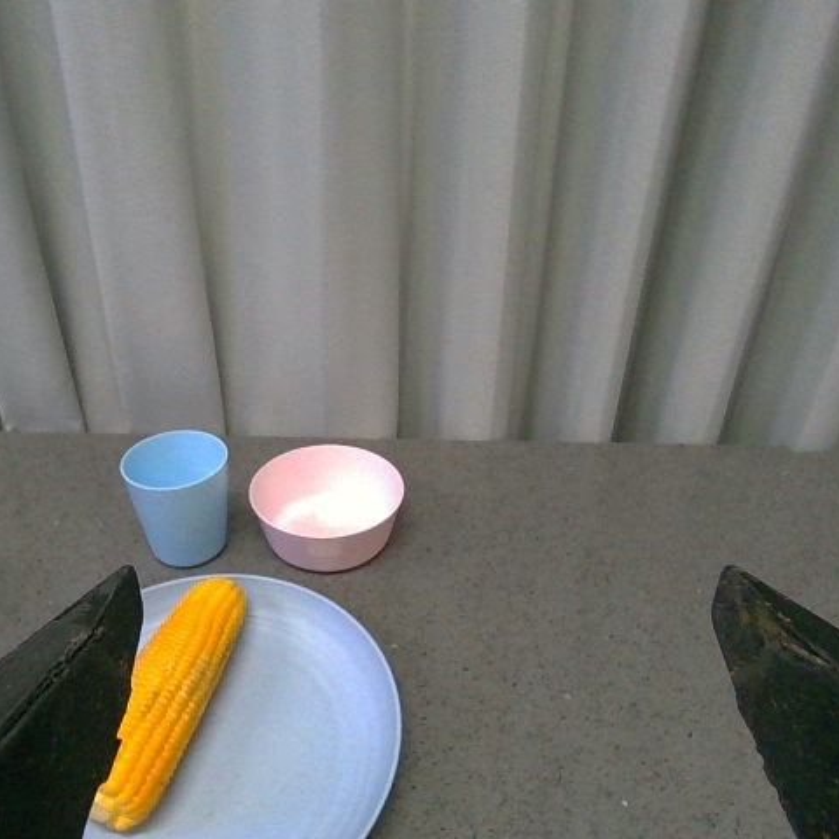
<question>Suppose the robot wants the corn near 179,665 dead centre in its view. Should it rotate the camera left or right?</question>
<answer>left</answer>
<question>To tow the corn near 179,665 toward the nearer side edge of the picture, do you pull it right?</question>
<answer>no</answer>
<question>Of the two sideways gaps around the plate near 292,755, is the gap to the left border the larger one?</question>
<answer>no</answer>
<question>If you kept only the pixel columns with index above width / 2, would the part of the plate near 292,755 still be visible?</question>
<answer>no</answer>
